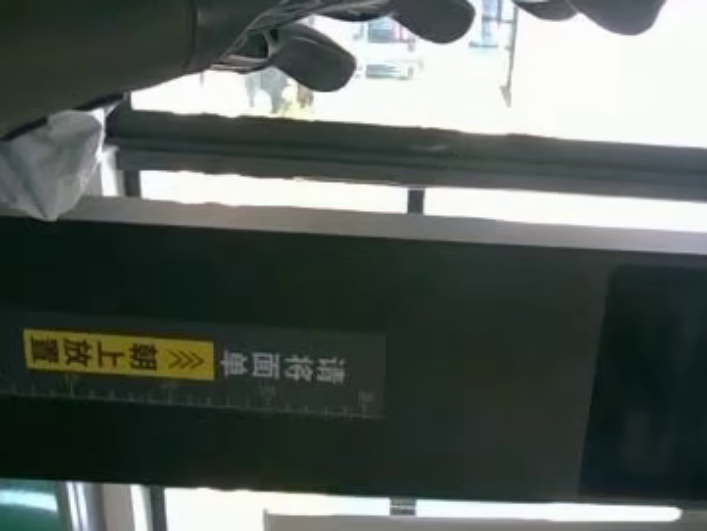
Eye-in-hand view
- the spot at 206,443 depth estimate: 45 cm
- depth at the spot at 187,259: 41 cm
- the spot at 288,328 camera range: 42 cm
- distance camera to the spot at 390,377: 43 cm
